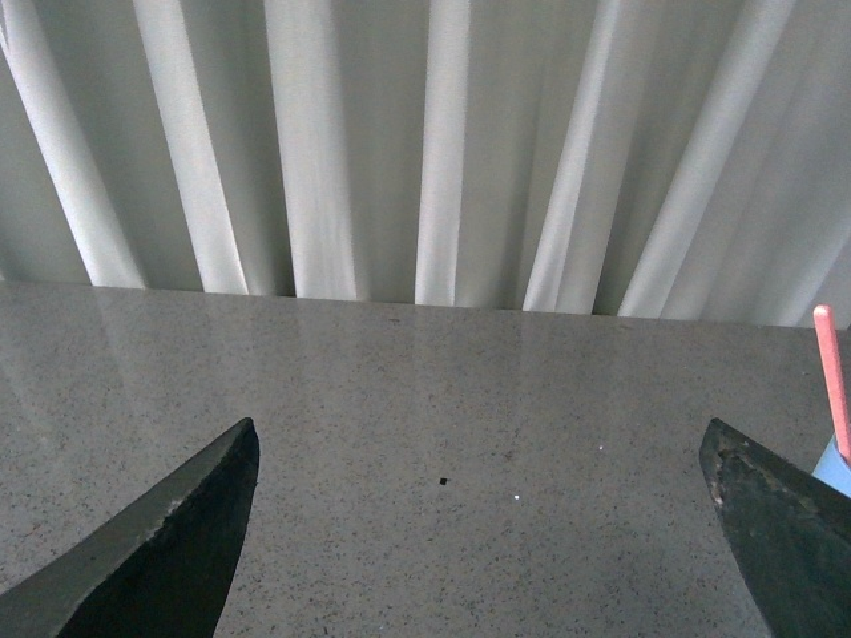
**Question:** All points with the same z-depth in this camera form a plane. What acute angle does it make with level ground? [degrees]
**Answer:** 60°

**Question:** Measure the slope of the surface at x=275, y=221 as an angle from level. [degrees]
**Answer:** 86°

